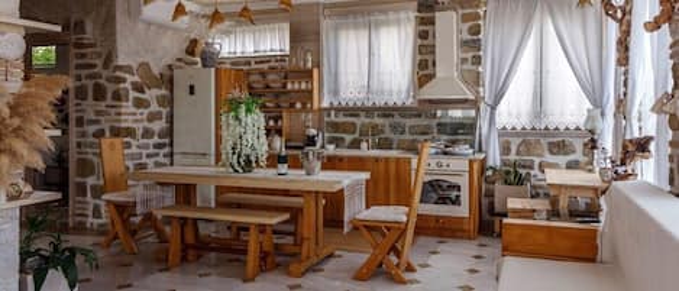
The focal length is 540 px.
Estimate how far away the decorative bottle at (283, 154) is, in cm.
448.0
